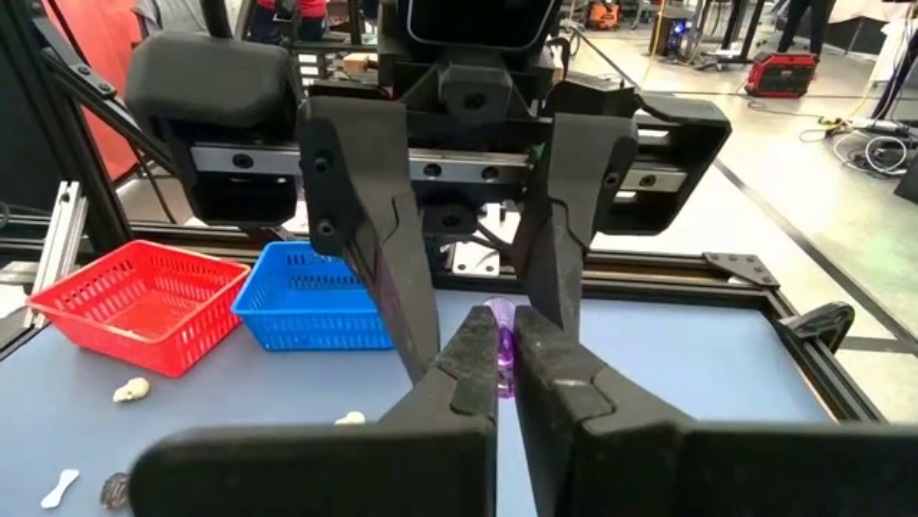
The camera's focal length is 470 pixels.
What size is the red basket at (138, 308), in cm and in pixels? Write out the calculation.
Actual size ≈ 16.4 cm
Edge pixels: (57, 283), (233, 327)
Size in the image = sqrt((233 - 57)^2 + (327 - 283)^2) = 181 px
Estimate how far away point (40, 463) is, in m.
0.339
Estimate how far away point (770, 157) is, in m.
3.205
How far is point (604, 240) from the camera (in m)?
0.617
